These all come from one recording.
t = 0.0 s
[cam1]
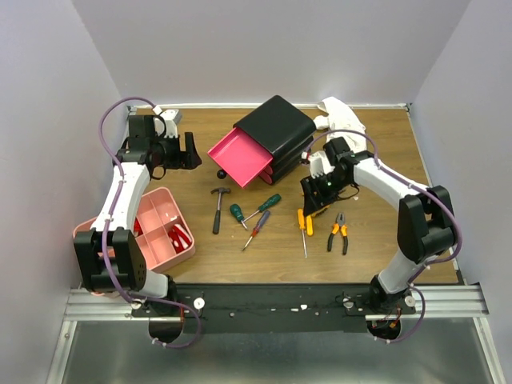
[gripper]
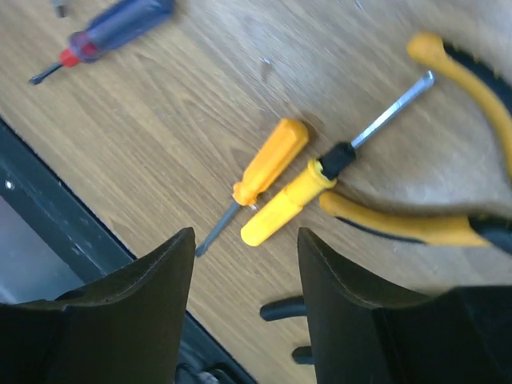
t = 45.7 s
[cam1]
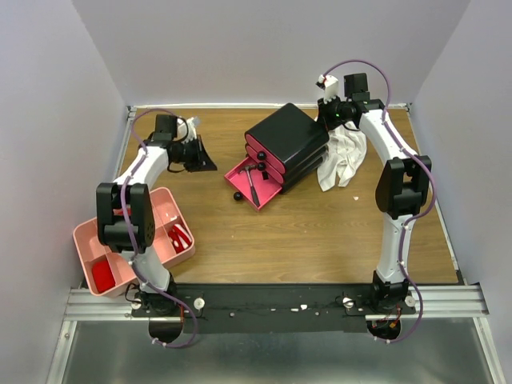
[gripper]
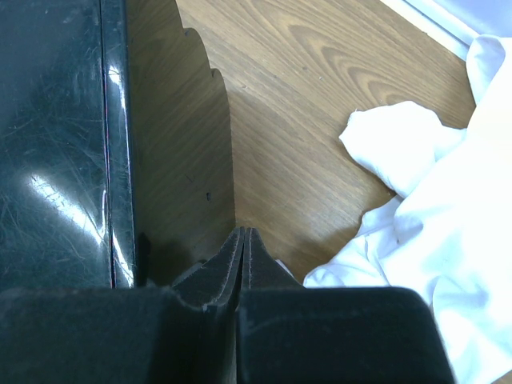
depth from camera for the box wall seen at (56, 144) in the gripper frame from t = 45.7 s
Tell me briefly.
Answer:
Depth: 3.9 in.
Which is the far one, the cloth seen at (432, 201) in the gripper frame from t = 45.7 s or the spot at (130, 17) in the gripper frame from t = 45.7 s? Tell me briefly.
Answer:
The cloth seen at (432, 201) in the gripper frame from t = 45.7 s lies farther out.
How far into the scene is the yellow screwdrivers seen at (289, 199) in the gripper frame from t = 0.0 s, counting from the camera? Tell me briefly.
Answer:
It's roughly 7.2 in from the lens.
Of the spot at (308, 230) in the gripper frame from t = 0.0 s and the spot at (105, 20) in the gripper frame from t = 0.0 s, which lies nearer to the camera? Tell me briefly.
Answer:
Going with the spot at (308, 230) in the gripper frame from t = 0.0 s.
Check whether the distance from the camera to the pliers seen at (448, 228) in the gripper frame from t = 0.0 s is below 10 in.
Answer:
Yep
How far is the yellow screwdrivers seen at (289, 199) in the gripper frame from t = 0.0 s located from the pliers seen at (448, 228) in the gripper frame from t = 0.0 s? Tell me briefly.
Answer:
3.2 in or so.
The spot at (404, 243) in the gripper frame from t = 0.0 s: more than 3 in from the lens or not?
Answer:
Yep
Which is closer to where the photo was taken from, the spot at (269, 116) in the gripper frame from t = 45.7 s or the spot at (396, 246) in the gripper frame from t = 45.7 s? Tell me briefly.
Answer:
Looks like the spot at (396, 246) in the gripper frame from t = 45.7 s.
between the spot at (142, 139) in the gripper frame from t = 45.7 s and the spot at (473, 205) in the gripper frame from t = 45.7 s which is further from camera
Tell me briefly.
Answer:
The spot at (473, 205) in the gripper frame from t = 45.7 s is more distant.
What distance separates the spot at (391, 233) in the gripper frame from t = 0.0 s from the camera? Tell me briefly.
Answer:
It's 6.5 in away.
